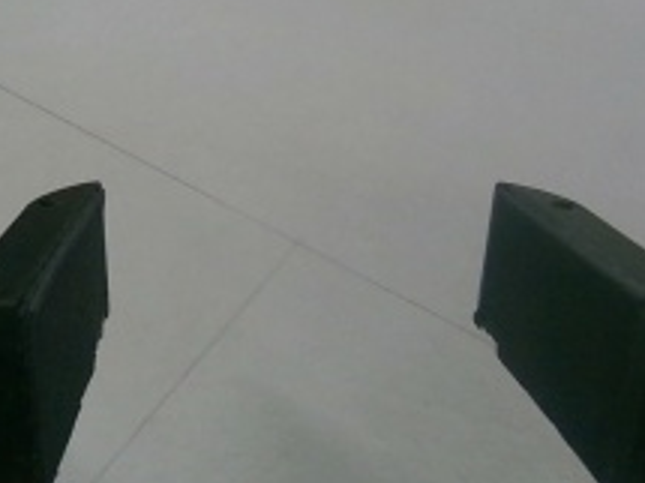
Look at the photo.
Operator: Pixel <472, 400> — depth? (in cm)
Robot: about 16.1 cm
Operator: Pixel <16, 430> — depth? (in cm)
Robot: about 6.9 cm
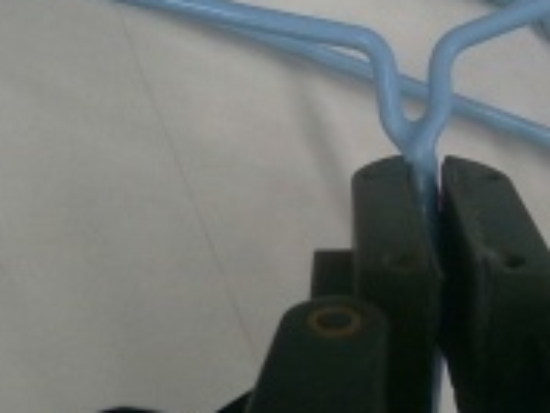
Operator: Pixel <383, 234> — depth? (in cm)
Robot: about 8.0 cm
Operator: Pixel <125, 246> — depth? (in cm)
Robot: about 16.0 cm
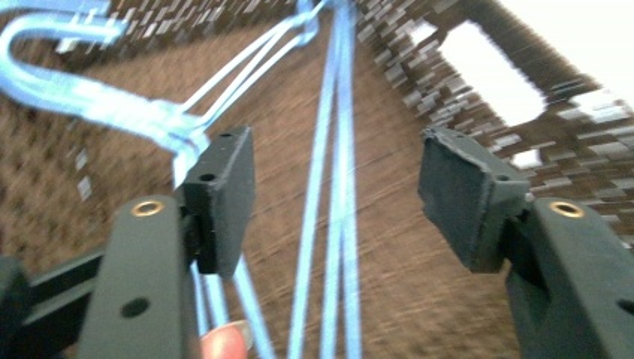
Operator: Pixel <447, 249> — depth? (in cm)
Robot: about 22.5 cm
Operator: Pixel <447, 189> — depth? (in cm)
Robot: about 9.8 cm
